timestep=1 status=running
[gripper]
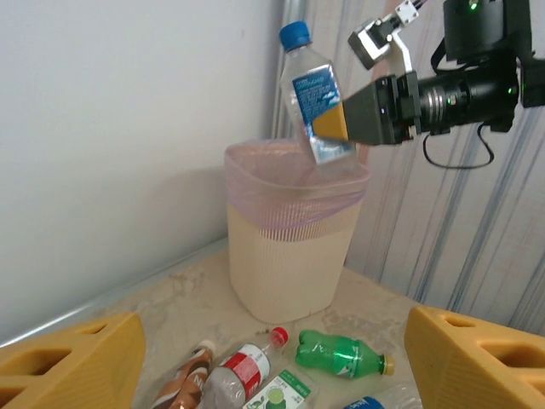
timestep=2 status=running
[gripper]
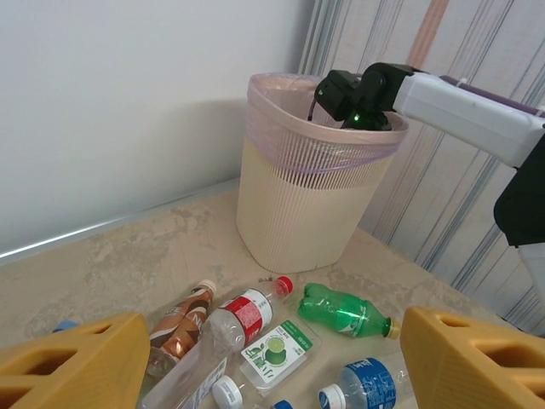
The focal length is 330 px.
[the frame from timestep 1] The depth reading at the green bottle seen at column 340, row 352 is 53.6 centimeters.
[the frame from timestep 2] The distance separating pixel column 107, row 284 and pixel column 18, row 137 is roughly 28.2 centimeters.
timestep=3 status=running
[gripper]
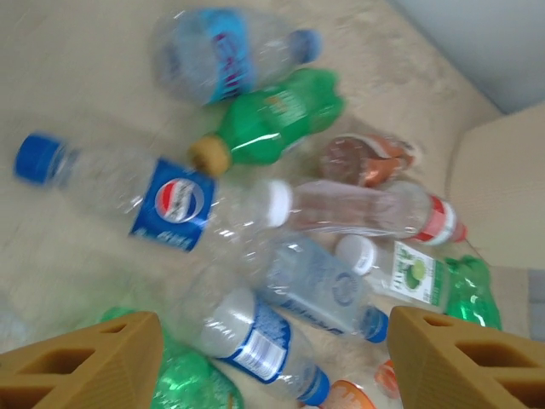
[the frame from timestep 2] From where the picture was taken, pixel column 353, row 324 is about 50.7 centimeters away.
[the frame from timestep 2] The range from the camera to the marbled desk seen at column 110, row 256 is 57.6 centimeters.
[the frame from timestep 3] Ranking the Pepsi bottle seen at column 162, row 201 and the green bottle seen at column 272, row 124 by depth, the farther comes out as the green bottle.
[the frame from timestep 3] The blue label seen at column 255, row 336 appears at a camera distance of 22.5 centimeters.
